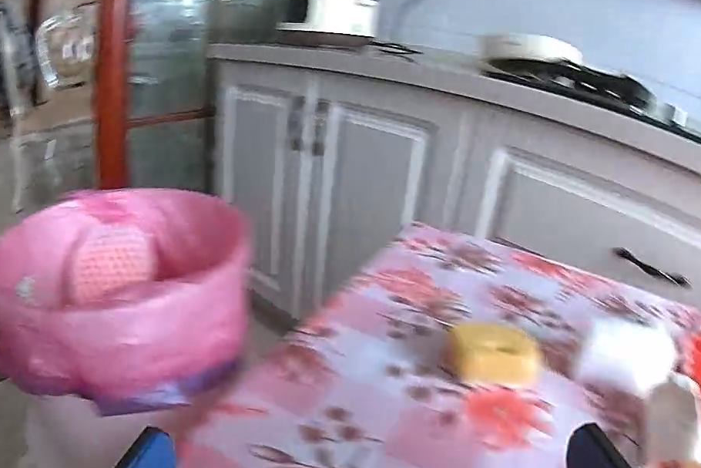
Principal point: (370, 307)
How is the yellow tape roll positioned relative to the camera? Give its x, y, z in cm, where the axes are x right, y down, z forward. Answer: (9.0, 4.0, 34.3)
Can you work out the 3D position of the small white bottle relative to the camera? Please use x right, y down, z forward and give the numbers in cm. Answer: (21.5, 9.3, 28.5)
